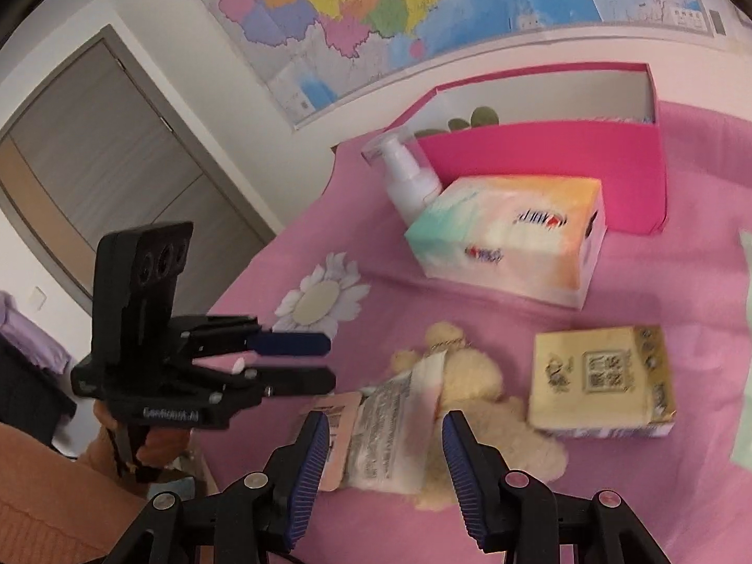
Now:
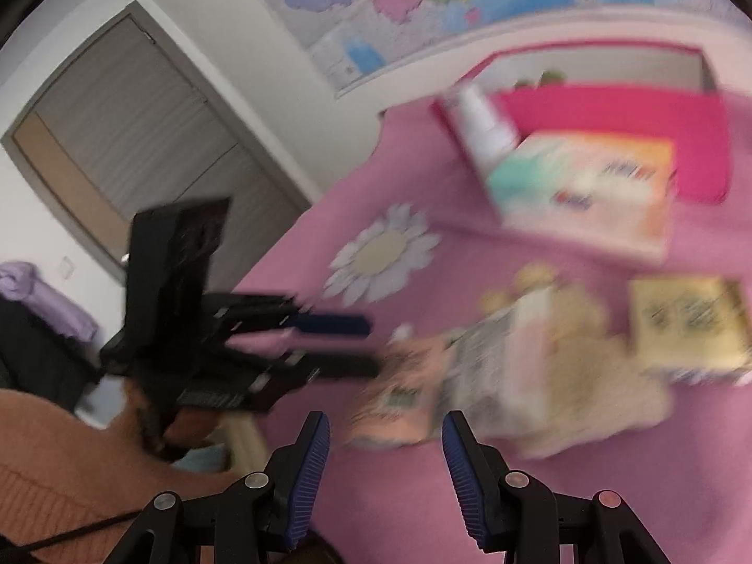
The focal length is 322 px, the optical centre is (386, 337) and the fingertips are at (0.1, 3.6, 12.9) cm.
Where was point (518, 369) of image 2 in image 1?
[409, 432]
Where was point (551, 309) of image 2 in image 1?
[444, 374]
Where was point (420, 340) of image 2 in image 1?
[339, 396]
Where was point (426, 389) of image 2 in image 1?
[337, 445]
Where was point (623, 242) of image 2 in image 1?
[538, 291]
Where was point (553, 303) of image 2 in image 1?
[447, 368]
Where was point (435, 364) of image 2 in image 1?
[347, 421]
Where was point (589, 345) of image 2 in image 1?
[482, 407]
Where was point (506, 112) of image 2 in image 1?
[427, 159]
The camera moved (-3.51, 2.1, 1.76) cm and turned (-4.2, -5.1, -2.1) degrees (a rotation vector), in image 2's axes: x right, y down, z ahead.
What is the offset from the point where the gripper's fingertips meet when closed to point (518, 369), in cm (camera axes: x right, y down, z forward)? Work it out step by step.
Same point in image 1: (409, 432)
Lens distortion: too large to triangulate
Estimated depth ≈ 13.2 cm
Right of the camera ≈ 5.8 cm
Down from the camera ≈ 1.4 cm
From the fingertips = (right, down, depth) - fingertips = (5.8, 1.4, 13.2) - (0.1, 3.6, 12.9) = (5.7, -2.2, 0.3) cm
Between the fingers? no
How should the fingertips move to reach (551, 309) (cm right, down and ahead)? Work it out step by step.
Same point in image 1: (444, 374)
Lens distortion: too large to triangulate
Estimated depth ≈ 13.5 cm
Right of the camera ≈ 7.6 cm
Down from the camera ≈ -1.3 cm
From the fingertips = (right, down, depth) - fingertips = (7.6, -1.3, 13.5) - (0.1, 3.6, 12.9) = (7.5, -4.9, 0.6) cm
Between the fingers? no
